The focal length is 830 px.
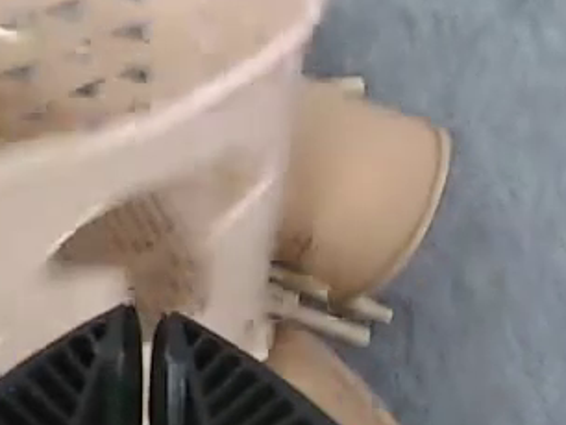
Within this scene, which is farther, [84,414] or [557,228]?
[557,228]

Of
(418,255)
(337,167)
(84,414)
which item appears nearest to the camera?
(84,414)

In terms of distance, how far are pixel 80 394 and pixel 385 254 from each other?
0.20 m

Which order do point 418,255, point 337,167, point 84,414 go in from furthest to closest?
point 418,255, point 337,167, point 84,414

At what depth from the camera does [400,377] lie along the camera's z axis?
0.37m

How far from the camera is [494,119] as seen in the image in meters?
0.41

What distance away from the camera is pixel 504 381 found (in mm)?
397

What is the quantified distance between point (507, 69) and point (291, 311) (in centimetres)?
17.7

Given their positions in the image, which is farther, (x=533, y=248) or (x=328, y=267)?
(x=533, y=248)

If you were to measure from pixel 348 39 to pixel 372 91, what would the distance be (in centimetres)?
2.6

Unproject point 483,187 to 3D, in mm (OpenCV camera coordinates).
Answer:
(95, -12, 407)

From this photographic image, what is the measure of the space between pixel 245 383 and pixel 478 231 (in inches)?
11.94

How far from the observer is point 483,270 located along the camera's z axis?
401 mm

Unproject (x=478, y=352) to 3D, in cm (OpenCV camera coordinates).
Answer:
(8.9, 6.4, 39.3)

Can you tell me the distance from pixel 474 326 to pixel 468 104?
10.6 centimetres

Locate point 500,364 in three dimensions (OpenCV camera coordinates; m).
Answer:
(0.100, 0.071, 0.397)

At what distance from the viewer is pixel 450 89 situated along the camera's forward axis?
1.327 ft

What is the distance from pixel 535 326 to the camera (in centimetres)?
40.9

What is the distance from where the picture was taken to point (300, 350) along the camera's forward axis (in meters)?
0.30

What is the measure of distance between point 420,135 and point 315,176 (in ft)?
0.14

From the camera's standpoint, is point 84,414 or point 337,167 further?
point 337,167

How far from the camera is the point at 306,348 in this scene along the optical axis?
0.30 meters

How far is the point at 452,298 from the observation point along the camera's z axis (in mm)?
391
